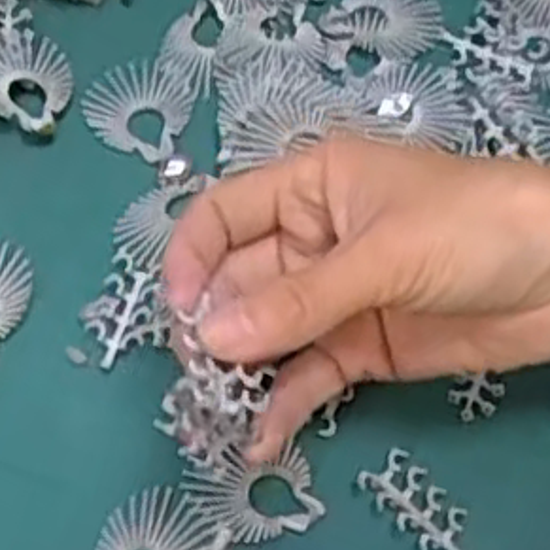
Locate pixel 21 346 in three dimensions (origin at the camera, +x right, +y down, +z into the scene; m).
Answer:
(-0.087, 0.025, 0.391)

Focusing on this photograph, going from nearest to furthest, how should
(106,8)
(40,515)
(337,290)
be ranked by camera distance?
1. (337,290)
2. (40,515)
3. (106,8)

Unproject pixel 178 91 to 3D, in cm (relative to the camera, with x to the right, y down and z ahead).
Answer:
(-3.7, -7.0, 44.0)

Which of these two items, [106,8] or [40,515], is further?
[106,8]

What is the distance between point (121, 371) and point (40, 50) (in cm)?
13.7

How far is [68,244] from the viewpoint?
409 mm

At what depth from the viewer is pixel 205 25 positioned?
0.455 meters

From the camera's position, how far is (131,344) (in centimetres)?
38.7

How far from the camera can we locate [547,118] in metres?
0.432

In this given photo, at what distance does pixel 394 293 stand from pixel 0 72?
212 mm

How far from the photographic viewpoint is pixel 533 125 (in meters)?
0.426

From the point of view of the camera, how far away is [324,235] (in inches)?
12.58

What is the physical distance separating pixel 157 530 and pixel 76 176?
13.9 centimetres

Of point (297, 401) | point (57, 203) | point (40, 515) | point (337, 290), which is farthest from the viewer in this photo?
point (57, 203)

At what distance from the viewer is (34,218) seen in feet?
1.353

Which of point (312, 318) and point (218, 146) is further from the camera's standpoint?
point (218, 146)

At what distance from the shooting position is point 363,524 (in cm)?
35.8

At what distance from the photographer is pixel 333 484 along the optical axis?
1.196ft

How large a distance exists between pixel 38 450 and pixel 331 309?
14.1cm

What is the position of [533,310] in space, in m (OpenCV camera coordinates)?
(0.069, 0.010, 0.299)

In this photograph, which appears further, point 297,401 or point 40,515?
point 40,515

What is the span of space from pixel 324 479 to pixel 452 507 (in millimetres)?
43

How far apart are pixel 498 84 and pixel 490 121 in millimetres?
19
